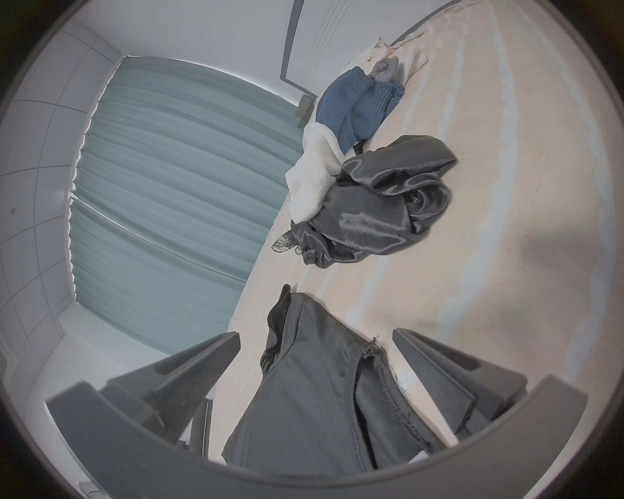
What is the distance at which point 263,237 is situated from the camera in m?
1.55

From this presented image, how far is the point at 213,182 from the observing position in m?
1.27

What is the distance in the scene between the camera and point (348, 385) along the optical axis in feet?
0.35

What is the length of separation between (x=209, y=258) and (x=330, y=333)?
1672 millimetres

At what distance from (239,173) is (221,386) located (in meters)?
1.52

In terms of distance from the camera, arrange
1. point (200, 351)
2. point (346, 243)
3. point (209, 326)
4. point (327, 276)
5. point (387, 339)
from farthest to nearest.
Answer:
point (209, 326) > point (327, 276) > point (346, 243) > point (387, 339) > point (200, 351)

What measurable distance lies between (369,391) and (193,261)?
1806 millimetres

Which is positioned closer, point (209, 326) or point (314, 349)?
point (314, 349)

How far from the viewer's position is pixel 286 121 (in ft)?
4.19

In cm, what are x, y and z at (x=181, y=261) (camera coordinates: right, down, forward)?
(-128.9, 11.5, 141.3)

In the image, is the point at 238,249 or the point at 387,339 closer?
the point at 387,339

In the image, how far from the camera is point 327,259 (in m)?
0.23

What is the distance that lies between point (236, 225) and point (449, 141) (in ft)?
5.17

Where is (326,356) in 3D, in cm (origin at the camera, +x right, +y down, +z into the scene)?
(1.4, 10.1, 14.3)

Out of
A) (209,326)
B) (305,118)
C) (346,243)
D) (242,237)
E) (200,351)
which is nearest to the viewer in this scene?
(200,351)

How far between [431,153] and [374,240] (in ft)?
0.30

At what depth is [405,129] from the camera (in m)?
0.19

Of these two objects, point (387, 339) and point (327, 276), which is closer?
point (387, 339)

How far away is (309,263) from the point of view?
0.27 m

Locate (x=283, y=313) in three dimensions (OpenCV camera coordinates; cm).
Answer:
(-5.0, 11.3, 28.6)

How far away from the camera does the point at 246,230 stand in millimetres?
1496

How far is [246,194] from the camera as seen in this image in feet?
4.57

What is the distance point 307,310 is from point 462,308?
175 millimetres
